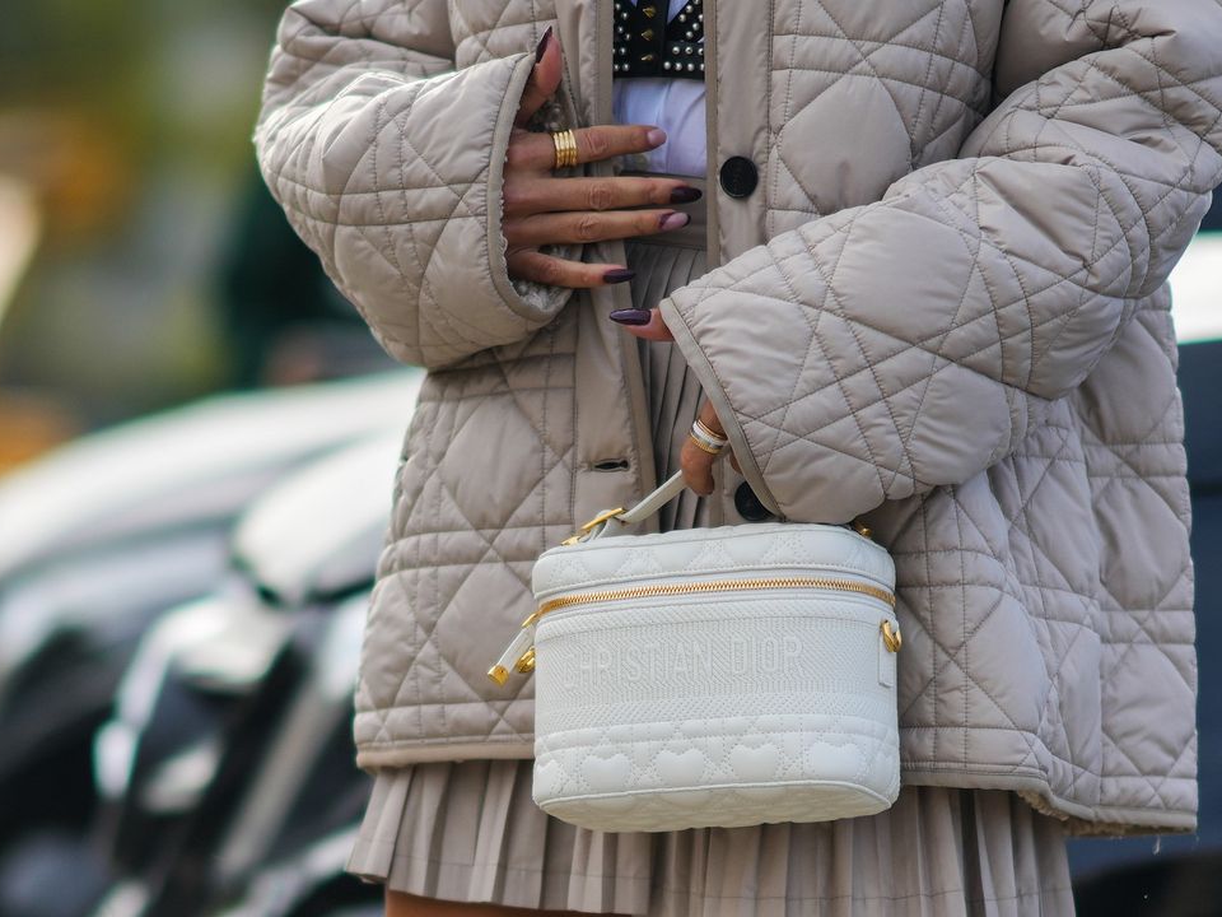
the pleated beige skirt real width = 0.4 m
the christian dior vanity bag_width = 0.2 m
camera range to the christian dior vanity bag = 1.4 m
